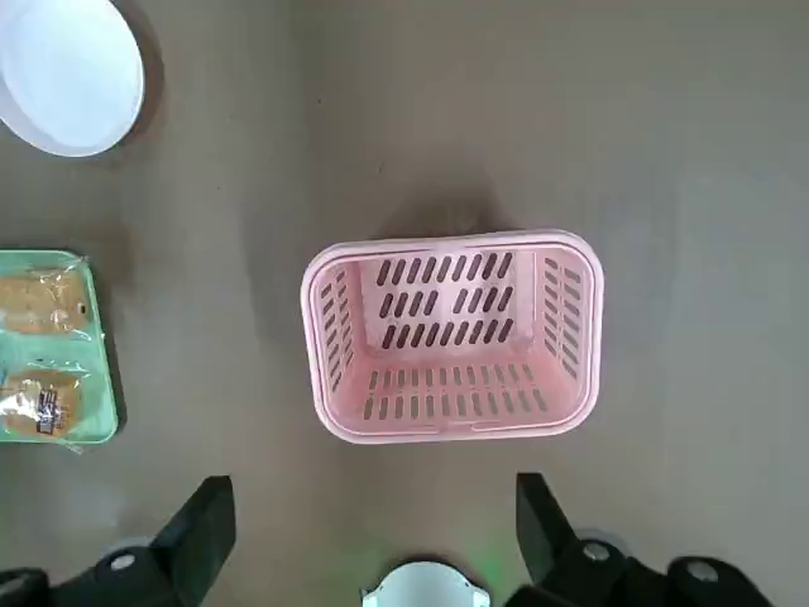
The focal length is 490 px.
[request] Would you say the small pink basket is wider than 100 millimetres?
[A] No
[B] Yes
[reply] [B]
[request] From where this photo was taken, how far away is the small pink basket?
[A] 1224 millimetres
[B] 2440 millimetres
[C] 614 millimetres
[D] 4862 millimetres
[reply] [C]
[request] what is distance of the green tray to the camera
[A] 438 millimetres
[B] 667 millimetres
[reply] [B]
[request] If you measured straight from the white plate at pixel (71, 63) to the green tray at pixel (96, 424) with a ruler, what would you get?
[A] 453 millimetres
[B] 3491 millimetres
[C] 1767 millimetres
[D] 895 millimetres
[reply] [A]
